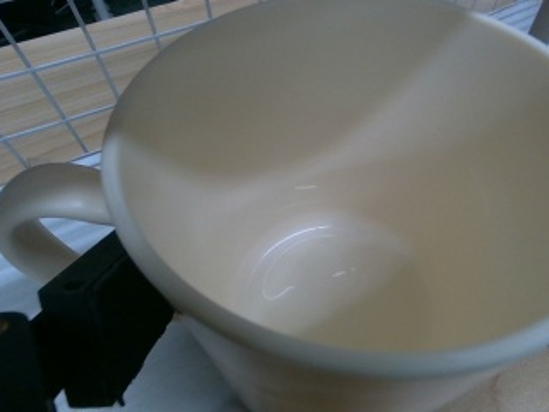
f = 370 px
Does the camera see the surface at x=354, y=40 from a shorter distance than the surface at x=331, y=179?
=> Yes
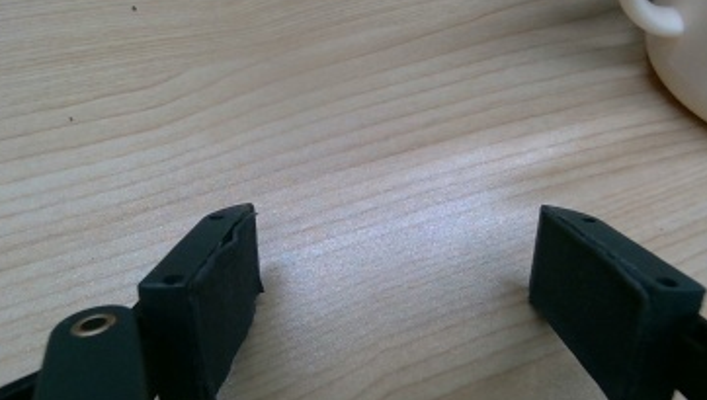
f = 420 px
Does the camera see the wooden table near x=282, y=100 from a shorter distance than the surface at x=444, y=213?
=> No
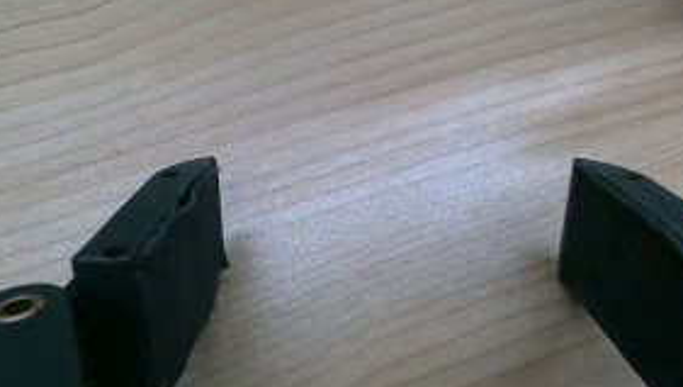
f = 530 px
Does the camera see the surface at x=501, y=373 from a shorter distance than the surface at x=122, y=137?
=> Yes
